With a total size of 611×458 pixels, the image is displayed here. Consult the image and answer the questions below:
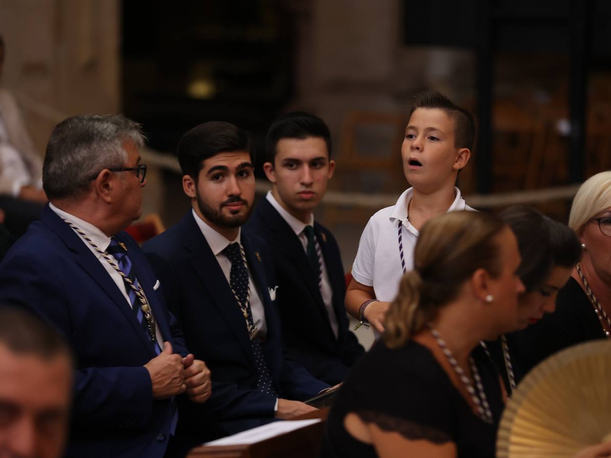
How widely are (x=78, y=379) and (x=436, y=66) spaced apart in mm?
17483

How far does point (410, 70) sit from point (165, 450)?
16613 millimetres

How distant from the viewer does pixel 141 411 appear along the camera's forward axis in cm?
555

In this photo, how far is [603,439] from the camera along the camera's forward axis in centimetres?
418

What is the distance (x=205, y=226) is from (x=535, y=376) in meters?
3.16

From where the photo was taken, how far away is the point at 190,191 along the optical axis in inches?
278

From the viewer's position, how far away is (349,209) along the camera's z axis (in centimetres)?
1837

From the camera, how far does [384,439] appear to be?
13.1 ft

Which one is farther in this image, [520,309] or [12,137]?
[12,137]

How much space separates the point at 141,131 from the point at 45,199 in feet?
15.6

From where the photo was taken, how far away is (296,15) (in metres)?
23.2

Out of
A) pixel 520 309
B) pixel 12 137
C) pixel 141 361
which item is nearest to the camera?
pixel 520 309

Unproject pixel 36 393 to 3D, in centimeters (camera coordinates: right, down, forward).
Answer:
(-41, 25, 297)

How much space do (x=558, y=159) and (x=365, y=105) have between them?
3343 mm

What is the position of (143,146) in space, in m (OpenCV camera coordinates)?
(-0.53, -0.27, 6.38)

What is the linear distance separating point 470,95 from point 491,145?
1067 centimetres

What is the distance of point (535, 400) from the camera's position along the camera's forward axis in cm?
391

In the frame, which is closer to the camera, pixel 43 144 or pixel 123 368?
pixel 123 368

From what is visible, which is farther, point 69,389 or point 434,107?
point 434,107

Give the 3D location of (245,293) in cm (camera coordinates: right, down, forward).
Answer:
(-22, 23, 701)

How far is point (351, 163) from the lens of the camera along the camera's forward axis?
17.9 m

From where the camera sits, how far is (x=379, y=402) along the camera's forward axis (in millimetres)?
4050

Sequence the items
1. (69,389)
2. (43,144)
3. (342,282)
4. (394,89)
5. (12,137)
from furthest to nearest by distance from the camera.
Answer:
(394,89) → (43,144) → (12,137) → (342,282) → (69,389)
